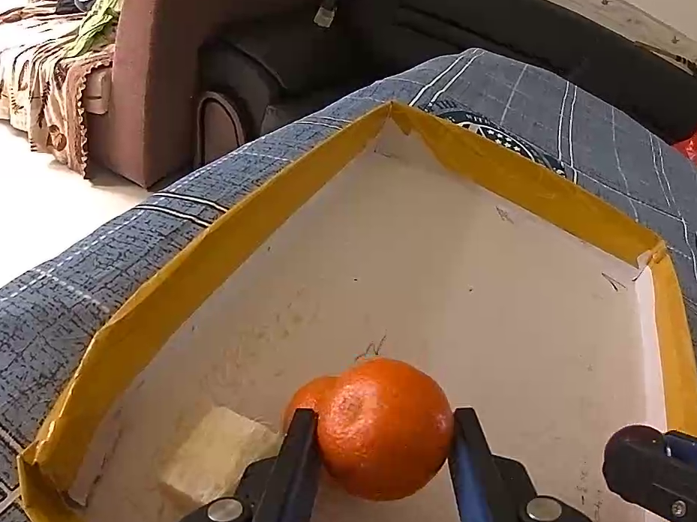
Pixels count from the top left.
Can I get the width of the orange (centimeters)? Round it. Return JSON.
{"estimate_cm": 3}
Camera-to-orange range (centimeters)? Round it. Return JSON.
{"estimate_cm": 10}
